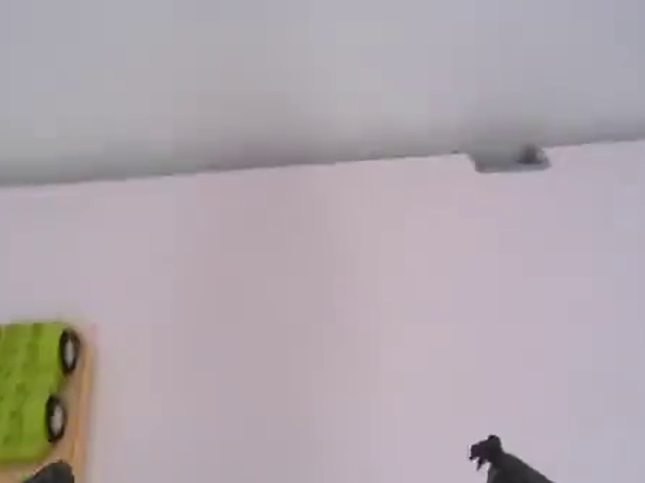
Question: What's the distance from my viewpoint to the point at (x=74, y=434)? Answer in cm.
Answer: 32.7

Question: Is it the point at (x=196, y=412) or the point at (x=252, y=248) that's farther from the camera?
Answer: point at (x=252, y=248)

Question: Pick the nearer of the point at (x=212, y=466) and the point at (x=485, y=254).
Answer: point at (x=212, y=466)

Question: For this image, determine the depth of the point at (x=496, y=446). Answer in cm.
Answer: 33.5

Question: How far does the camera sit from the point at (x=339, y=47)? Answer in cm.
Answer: 48.0

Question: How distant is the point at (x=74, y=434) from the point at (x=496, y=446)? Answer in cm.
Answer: 25.3

